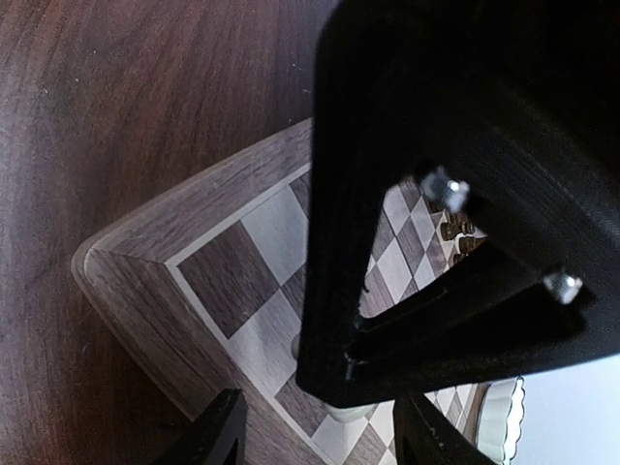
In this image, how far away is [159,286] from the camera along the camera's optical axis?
91mm

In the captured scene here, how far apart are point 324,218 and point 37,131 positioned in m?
0.11

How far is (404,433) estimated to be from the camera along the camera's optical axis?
0.09 m

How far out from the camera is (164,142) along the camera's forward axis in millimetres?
123

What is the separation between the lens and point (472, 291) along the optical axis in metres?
0.07

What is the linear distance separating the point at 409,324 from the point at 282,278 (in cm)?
6.0

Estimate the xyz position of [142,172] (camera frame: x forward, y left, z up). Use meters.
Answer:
(0.115, 0.067, 0.022)

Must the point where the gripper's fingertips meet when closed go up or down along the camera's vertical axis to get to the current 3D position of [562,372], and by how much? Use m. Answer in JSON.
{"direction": "down", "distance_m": 0.205}

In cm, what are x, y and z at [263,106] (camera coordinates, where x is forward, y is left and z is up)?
(16.7, 2.8, 6.6)

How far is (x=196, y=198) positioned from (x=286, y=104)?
3.97 inches

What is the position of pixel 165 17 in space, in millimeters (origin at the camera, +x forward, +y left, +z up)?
(128, 74, 105)

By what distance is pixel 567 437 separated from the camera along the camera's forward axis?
15.74 inches

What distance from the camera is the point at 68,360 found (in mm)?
83

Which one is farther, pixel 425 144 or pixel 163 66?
pixel 163 66

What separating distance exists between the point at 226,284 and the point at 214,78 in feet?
0.34

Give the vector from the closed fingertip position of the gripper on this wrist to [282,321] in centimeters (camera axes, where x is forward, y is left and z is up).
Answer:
(3.1, 1.4, 1.9)

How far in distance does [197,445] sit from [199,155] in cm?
11.3

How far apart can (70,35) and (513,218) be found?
159 mm

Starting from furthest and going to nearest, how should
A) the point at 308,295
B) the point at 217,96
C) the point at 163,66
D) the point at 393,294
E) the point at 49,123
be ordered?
the point at 393,294 → the point at 217,96 → the point at 163,66 → the point at 49,123 → the point at 308,295

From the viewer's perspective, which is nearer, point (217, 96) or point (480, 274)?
point (480, 274)

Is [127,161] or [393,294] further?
[393,294]

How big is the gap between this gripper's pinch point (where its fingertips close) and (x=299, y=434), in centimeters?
4.0

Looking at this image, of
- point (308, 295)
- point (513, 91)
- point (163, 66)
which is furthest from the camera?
point (163, 66)

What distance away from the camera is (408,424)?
83mm

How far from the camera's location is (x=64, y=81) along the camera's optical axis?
9.2 cm

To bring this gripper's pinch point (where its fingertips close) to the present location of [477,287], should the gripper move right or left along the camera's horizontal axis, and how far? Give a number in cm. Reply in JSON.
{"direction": "right", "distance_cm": 3.7}

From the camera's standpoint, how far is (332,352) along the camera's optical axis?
0.06 meters
